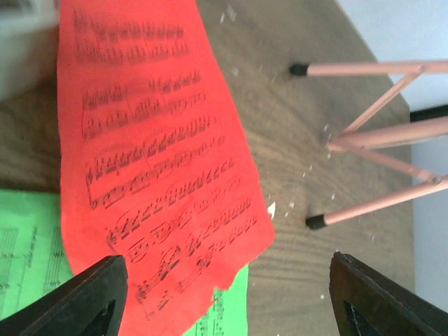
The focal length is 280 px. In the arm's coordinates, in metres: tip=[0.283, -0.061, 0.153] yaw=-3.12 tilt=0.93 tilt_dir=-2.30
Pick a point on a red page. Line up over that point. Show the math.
Red page: at (161, 189)
Where the gripper would land: (101, 247)
Offset right in the image: about 0.047 m
Offset up in the image: about 0.045 m
Image right, in the arm's axes = (cos(yaw), sin(yaw)) = (cos(-3.12), sin(-3.12)) = (-1.000, -0.022)
Image up, in the arm's axes = (-sin(yaw), cos(yaw)) = (0.022, -1.000)
Move = offset right * image right + offset up * image up = 0.047 * (-1.000, -0.022) + 0.045 * (0.022, -1.000) = (-0.046, -0.046) m
Target = tip + move = (0.283, -0.061) + (-0.046, -0.046) = (0.237, -0.107) m
Distance to move = sqrt((-0.046)^2 + (-0.046)^2) = 0.065 m
Lined up to begin with (within 0.02 m)? 0.065 >= 0.02, so no
